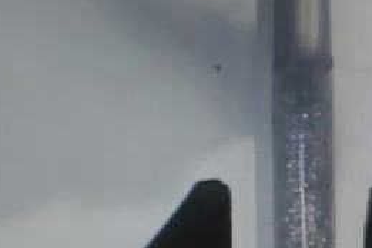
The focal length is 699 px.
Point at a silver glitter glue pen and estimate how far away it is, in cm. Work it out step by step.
Pixel: (301, 194)
Edges: (274, 168), (331, 167)
Size in pixels = sqrt((331 - 274)**2 + (168 - 167)**2) = 57 px
Physical size ~ 1.4 cm
Distance from the camera = focal length * physical size / size in pixels = 699 * 1.4 / 57 = 17.2 cm
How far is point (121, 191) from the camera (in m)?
0.167
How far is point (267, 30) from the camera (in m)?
0.164
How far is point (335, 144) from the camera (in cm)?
17.2
